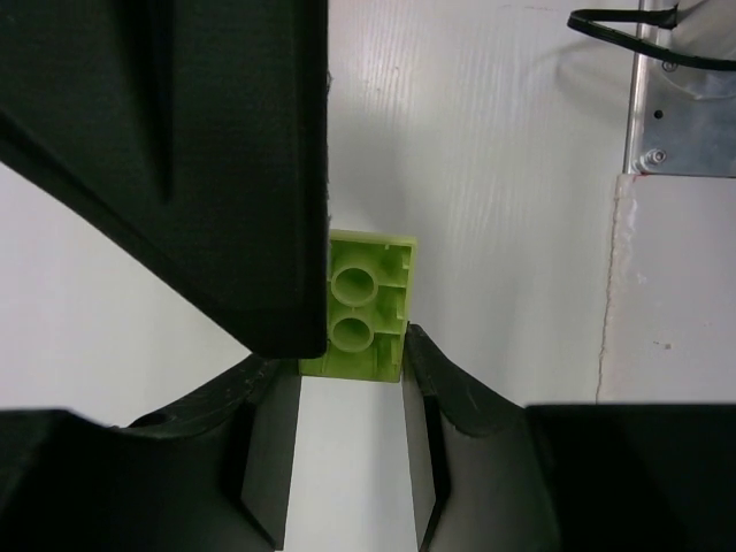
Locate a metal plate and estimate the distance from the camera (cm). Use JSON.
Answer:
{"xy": [681, 104], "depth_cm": 30.8}

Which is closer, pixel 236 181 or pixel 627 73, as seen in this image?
pixel 236 181

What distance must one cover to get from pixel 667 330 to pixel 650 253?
0.057m

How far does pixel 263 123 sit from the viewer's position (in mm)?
61

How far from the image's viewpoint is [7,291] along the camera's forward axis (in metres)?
0.375

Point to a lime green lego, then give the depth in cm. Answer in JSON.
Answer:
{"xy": [362, 304], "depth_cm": 12.3}

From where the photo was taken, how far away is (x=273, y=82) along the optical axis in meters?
0.059

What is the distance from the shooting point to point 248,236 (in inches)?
2.64

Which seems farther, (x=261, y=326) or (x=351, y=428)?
(x=351, y=428)

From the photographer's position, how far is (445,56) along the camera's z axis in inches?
12.98

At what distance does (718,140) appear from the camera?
0.307m

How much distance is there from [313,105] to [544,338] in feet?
1.031

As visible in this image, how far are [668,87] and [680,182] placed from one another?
65mm

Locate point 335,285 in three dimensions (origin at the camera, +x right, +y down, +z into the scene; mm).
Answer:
(-11, 3, 129)

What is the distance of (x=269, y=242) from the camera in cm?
6.8

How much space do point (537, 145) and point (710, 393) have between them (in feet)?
0.713

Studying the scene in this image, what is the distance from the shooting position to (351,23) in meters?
0.334

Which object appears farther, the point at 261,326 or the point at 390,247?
the point at 390,247

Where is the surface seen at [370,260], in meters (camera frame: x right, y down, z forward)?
(0.000, -0.004, 0.124)
